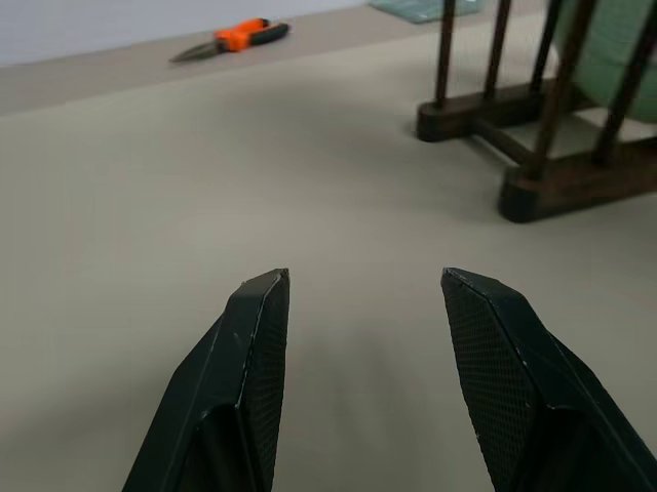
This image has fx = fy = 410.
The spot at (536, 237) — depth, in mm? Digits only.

194

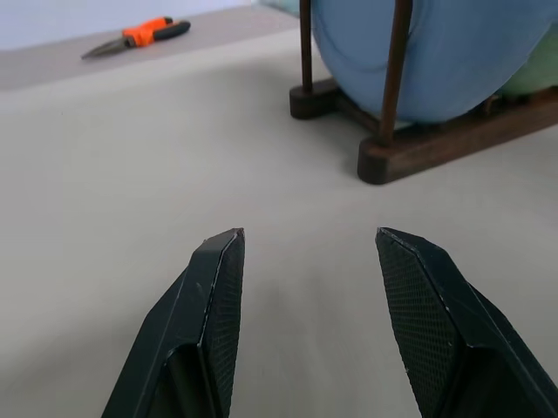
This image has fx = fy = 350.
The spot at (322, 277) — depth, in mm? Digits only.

148

